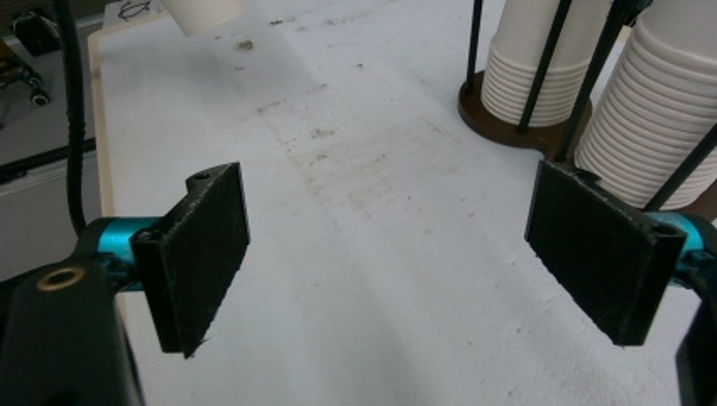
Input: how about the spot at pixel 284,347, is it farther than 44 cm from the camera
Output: nope
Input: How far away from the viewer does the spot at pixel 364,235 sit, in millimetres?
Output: About 248 mm from the camera.
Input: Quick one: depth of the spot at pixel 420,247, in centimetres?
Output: It's 23.8 cm away.
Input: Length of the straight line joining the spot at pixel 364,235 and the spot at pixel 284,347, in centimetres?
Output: They're about 8.6 cm apart.
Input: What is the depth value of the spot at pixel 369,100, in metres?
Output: It's about 0.351 m away.
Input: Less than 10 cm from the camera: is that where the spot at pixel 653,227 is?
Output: yep
